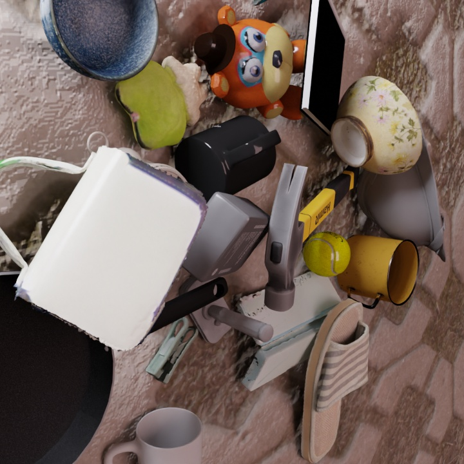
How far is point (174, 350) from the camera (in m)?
0.66
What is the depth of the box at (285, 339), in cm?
82.0
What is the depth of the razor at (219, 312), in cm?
67.3
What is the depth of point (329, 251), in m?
0.81
